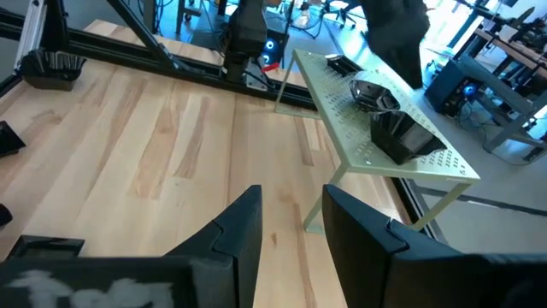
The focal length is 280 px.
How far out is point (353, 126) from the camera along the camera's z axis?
40.3 centimetres

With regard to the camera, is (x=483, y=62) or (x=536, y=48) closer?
(x=536, y=48)

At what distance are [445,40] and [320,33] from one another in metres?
1.881

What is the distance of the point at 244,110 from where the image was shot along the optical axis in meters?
0.614

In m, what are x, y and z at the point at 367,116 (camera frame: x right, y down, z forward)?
(0.151, -0.056, 0.439)

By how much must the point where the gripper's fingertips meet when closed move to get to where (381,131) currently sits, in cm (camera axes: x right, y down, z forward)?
(13.3, -4.6, 25.3)

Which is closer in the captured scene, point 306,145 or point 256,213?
point 256,213

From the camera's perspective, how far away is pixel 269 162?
0.518 m

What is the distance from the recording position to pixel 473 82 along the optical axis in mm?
3137

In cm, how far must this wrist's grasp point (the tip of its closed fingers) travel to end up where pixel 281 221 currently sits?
33.5

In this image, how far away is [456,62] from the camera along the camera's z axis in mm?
3238

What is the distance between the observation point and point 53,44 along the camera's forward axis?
1.782 feet

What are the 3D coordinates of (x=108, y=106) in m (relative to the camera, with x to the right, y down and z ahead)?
(-0.293, -0.082, 0.496)

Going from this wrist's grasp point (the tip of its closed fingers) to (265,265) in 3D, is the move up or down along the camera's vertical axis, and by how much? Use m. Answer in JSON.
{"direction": "down", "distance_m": 0.134}

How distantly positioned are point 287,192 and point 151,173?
0.221 meters

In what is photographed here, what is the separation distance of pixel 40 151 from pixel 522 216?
9.955 feet

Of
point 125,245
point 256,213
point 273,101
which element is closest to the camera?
point 256,213

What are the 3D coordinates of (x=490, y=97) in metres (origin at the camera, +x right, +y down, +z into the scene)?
(2.618, -0.652, 3.290)

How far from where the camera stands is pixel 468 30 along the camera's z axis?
379.5 cm

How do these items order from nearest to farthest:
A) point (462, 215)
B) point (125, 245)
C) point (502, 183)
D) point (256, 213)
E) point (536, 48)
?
point (256, 213) → point (125, 245) → point (462, 215) → point (502, 183) → point (536, 48)

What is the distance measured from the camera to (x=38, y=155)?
1.263 feet

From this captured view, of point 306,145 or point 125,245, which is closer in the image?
point 125,245

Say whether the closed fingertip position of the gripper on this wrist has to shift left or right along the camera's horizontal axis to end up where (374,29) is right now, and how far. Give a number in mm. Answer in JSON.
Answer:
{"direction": "right", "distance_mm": 107}

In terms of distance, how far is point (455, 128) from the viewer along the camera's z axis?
315.8 cm

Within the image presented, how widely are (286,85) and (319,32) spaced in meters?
3.721

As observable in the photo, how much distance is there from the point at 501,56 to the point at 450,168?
13.786 feet

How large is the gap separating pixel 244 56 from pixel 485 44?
401.4 centimetres
